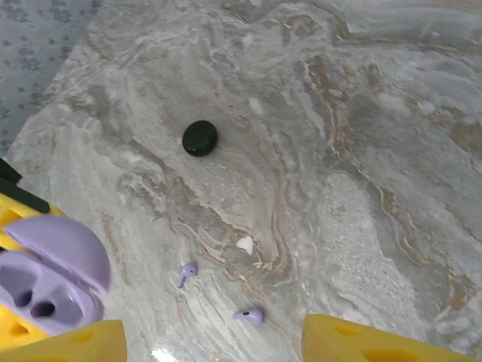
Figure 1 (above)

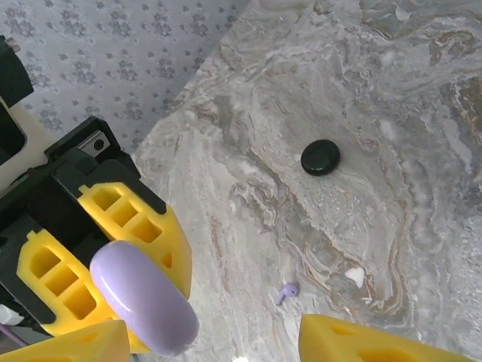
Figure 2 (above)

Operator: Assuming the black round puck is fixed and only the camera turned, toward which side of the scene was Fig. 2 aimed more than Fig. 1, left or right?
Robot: Left
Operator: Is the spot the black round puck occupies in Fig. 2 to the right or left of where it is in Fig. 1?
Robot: Right
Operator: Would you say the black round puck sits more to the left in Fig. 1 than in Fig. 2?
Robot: Yes
